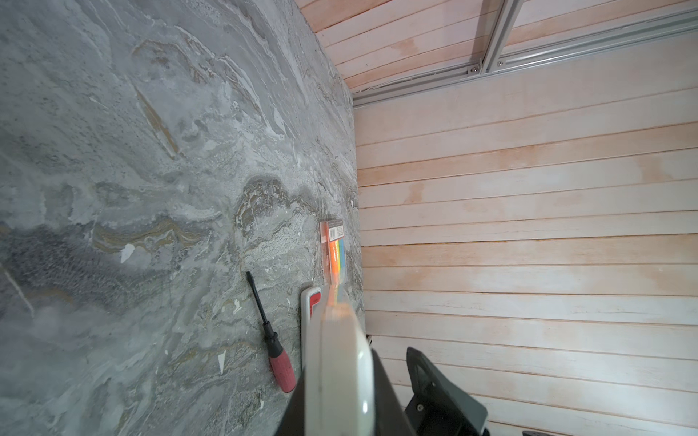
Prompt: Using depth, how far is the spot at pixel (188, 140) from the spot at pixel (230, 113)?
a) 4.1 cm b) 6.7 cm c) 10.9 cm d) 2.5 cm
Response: b

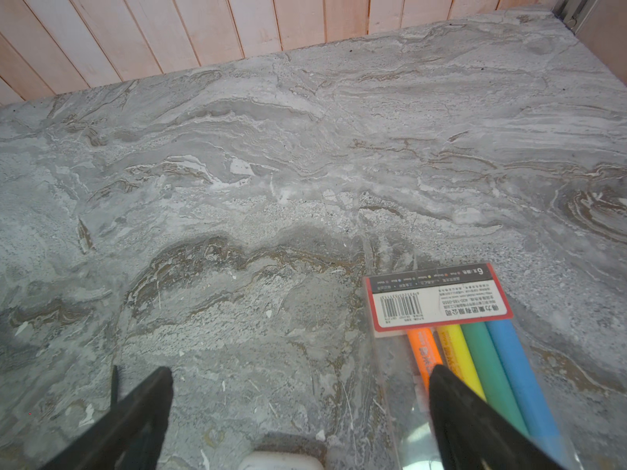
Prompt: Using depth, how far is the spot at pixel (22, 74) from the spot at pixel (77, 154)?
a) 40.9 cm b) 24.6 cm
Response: b

